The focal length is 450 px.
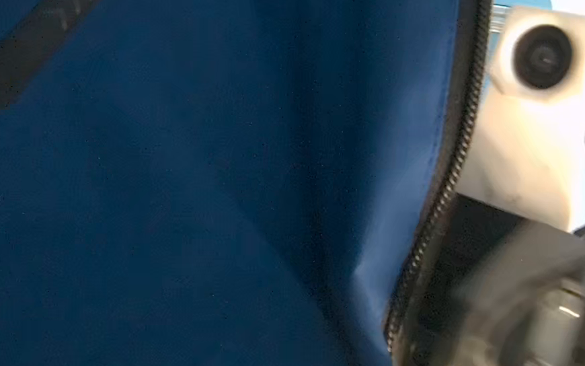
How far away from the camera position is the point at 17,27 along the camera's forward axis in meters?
0.147

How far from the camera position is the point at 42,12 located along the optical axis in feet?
0.495

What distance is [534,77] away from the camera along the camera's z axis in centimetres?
13.4

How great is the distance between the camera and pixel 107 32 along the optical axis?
15.7 cm

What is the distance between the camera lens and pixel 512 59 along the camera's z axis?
0.135 meters

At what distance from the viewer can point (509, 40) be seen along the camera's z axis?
13.5cm

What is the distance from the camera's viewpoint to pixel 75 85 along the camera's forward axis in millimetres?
149

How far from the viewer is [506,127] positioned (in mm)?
145
